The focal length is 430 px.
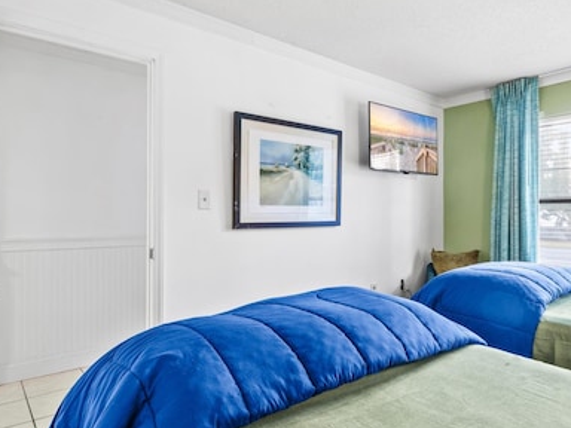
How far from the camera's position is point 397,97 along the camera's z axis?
3.90 metres

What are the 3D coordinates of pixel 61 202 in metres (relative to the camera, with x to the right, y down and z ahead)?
(-1.64, -0.08, 3.27)

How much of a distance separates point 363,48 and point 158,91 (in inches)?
59.5

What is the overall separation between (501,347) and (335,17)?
2.11 metres

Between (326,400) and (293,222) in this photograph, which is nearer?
(326,400)

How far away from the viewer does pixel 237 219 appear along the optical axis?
278 cm

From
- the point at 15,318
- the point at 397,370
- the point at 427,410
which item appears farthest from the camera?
the point at 15,318

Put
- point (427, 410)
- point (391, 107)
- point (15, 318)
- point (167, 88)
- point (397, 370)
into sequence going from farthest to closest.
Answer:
1. point (391, 107)
2. point (15, 318)
3. point (167, 88)
4. point (397, 370)
5. point (427, 410)

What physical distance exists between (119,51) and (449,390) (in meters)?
2.27

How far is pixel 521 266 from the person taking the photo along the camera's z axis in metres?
2.61

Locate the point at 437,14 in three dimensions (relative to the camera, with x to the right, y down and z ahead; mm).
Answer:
(921, -1202, 2527)

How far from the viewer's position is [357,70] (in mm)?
3517

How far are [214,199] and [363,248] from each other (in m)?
1.49

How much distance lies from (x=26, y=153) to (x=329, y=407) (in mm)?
2981

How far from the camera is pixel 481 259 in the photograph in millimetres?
3976

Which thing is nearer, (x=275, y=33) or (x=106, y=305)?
(x=275, y=33)

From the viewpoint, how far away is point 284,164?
3.03 m

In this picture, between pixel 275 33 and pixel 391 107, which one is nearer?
pixel 275 33

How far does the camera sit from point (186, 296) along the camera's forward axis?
2.58 meters

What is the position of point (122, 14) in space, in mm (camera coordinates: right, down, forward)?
(-874, -1082, 2381)

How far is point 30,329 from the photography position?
10.1ft

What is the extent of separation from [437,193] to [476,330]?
2.32m

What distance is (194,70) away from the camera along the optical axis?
2.64 m
